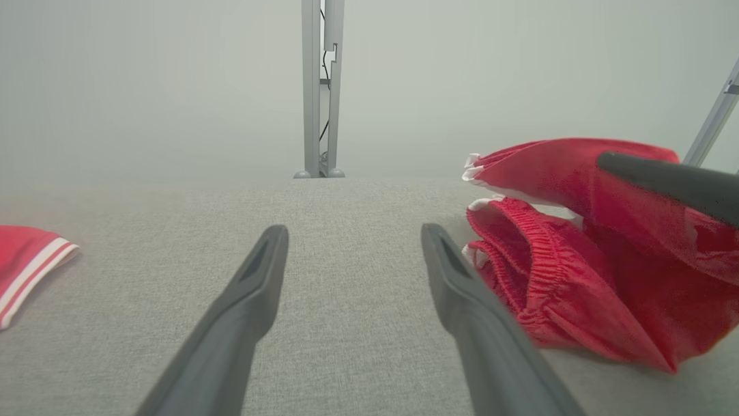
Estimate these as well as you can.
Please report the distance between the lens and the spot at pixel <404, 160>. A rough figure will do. 80 cm
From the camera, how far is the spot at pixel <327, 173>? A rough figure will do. 78 cm
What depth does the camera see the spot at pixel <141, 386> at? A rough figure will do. 18 cm
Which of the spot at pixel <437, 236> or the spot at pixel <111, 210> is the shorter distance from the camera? The spot at pixel <437, 236>
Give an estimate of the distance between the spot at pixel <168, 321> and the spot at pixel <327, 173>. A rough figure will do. 59 cm
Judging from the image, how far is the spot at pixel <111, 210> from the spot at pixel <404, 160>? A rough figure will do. 59 cm
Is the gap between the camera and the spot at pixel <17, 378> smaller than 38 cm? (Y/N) Y
